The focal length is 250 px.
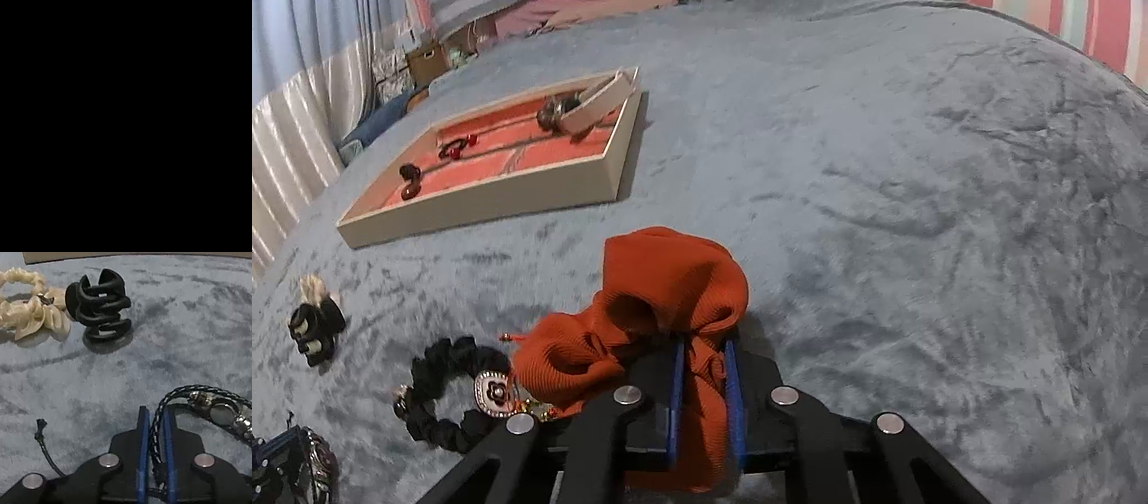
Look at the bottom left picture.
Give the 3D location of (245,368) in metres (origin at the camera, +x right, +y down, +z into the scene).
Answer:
(0.085, -0.005, 0.164)

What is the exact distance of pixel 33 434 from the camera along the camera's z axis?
132 mm

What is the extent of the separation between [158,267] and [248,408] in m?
0.175

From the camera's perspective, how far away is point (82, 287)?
146mm

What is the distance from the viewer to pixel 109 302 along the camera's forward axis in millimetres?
149

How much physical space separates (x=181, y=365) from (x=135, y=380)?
3.3 centimetres

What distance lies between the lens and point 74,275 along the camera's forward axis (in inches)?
8.94

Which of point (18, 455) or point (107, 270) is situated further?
point (107, 270)

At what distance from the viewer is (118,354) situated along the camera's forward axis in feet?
0.551

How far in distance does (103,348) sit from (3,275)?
11.4cm

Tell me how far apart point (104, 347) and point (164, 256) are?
15.4cm

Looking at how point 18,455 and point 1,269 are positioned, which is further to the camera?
point 1,269

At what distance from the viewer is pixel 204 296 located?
0.683ft

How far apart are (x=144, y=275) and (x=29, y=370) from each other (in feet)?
0.463

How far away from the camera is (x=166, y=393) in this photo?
0.150 meters

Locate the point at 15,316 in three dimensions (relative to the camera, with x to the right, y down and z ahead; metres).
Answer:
(-0.081, -0.042, 0.164)

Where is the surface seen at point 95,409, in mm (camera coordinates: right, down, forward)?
(-18, 18, 143)

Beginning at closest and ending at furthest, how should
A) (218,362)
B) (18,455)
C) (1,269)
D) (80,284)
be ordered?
(18,455) < (80,284) < (218,362) < (1,269)

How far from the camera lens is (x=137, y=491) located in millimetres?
67

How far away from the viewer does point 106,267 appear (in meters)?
0.236

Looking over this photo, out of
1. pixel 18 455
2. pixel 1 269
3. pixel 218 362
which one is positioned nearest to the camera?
pixel 18 455

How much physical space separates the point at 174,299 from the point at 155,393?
0.315 ft
